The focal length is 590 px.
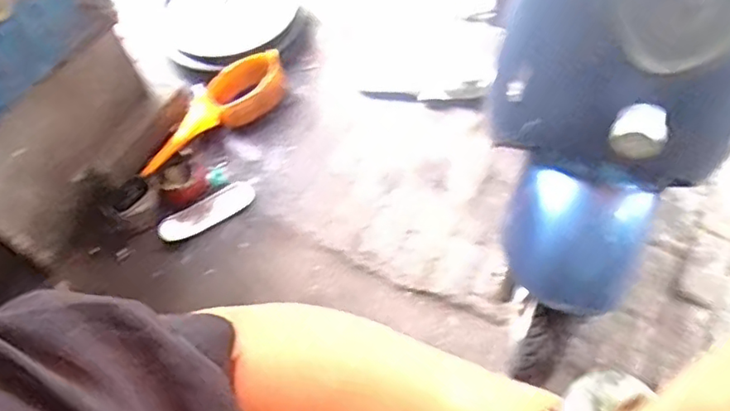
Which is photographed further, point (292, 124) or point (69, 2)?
point (292, 124)

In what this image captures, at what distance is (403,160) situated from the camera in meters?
1.57

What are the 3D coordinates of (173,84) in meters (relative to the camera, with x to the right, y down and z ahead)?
(-0.469, -0.297, 1.438)

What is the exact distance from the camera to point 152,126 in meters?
1.46

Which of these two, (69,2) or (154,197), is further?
(154,197)

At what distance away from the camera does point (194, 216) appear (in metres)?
1.49

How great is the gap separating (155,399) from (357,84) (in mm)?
1533

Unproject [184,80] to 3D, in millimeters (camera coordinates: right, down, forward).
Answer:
(-469, -323, 1521)

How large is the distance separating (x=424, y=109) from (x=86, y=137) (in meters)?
0.85

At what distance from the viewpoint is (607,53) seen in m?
0.79

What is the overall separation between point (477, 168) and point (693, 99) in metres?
0.78

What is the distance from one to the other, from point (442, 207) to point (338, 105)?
0.42m

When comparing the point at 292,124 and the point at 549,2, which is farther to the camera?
the point at 292,124

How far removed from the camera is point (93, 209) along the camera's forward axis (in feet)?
4.59

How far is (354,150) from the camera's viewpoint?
5.216 feet

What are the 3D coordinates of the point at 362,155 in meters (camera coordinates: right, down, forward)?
(-0.008, -0.135, 1.585)

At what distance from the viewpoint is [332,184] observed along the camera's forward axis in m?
1.56

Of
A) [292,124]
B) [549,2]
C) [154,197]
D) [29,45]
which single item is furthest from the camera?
[292,124]

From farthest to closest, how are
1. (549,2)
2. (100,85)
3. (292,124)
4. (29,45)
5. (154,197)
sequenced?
(292,124), (154,197), (100,85), (29,45), (549,2)

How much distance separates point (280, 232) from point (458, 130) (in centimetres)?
55.0

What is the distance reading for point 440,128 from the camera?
1595 mm

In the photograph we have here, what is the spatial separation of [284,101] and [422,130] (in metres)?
0.39

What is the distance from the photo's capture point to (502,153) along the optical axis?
1591mm
